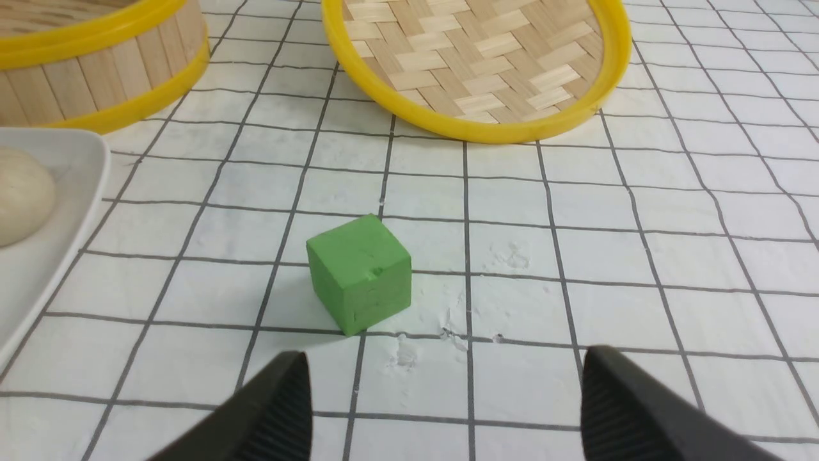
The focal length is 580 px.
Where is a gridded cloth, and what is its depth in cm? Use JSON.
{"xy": [618, 234], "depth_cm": 31.8}
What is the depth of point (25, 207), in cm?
27.7
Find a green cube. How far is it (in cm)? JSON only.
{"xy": [356, 253], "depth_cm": 25.0}
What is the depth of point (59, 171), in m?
0.318
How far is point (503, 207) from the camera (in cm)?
33.1
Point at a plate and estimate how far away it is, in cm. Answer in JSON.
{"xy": [72, 152], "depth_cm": 32.0}
